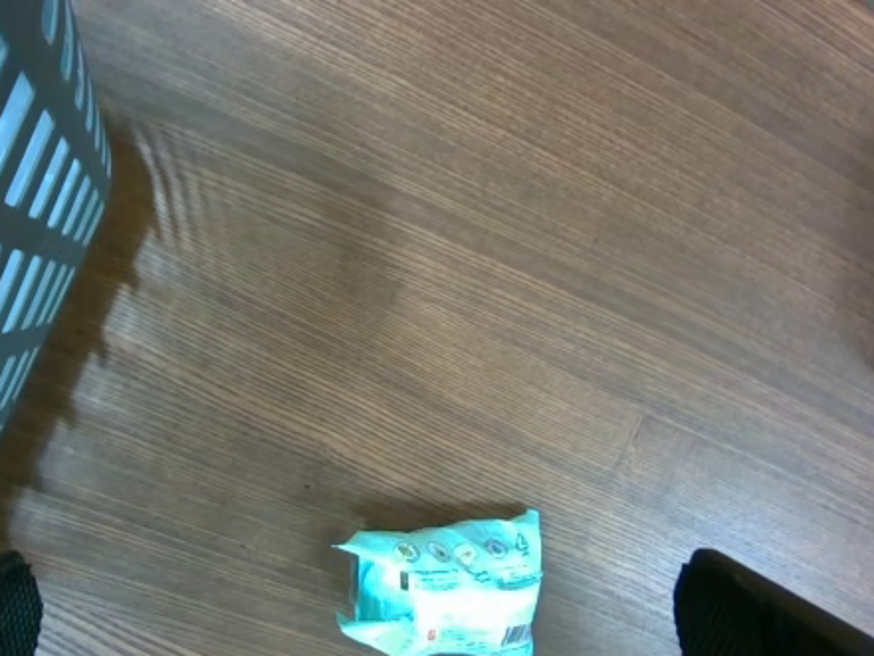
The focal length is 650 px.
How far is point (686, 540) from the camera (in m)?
0.38
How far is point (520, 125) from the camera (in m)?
0.35
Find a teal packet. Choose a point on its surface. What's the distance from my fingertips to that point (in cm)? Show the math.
Where the fingertips would meet: pixel (354, 586), depth ≈ 9.5 cm
Teal packet: pixel (444, 595), depth ≈ 31.1 cm
Ahead = object depth - fingertip depth = 31.1 - 9.5 = 21.6 cm
Right of the fingertips ≈ 4.1 cm
Down from the fingertips ≈ 8.1 cm
Total distance = sqrt(ahead^2 + right^2 + down^2) = sqrt(21.6^2 + 4.1^2 + 8.1^2) = 23.4 cm
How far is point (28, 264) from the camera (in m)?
0.22
